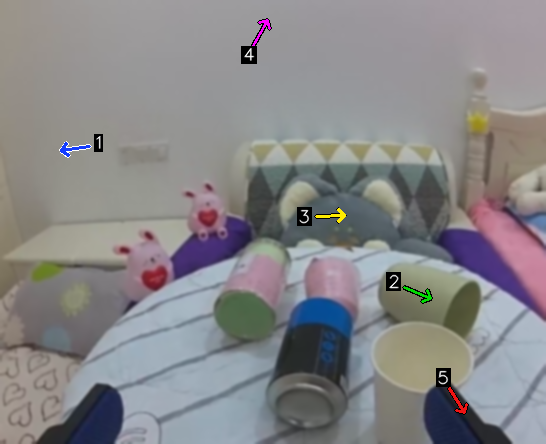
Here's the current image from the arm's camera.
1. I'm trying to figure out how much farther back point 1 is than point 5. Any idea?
143.6 centimeters
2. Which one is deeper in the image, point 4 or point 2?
point 4
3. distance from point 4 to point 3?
75.8 centimeters
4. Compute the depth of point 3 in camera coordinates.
102.3 centimeters
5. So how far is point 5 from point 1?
183.4 centimeters
